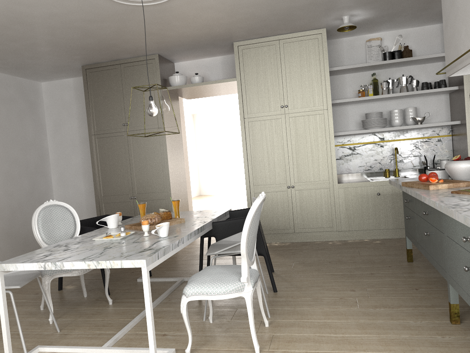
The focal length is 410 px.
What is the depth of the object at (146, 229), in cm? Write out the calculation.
Edge pixels: (144, 220), (147, 236)
Physical span ≈ 10.3 cm
Span in the image = √((147 − 144)² + (236 − 220)²) = 16 px
Distance from the camera = focal length × physical span / span in the image = 410 × 10.3 / 16 = 263.9 cm
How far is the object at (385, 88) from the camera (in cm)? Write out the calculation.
Edge pixels: (384, 80), (386, 94)
Physical span ≈ 15.8 cm
Span in the image = √((386 − 384)² + (94 − 80)²) = 14 px
Distance from the camera = focal length × physical span / span in the image = 410 × 15.8 / 14 = 462.7 cm
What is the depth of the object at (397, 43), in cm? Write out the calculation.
Edge pixels: (402, 35), (391, 50)
Physical span ≈ 21.1 cm
Span in the image = √((402 − 391)² + (50 − 35)²) = 19 px
Distance from the camera = focal length × physical span / span in the image = 410 × 21.1 / 19 = 455.3 cm
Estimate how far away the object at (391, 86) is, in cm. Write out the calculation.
Edge pixels: (382, 84), (400, 84)
Physical span ≈ 20.2 cm
Span in the image = 400 − 382 = 18 px
Distance from the camera = focal length × physical span / span in the image = 410 × 20.2 / 18 = 460.1 cm
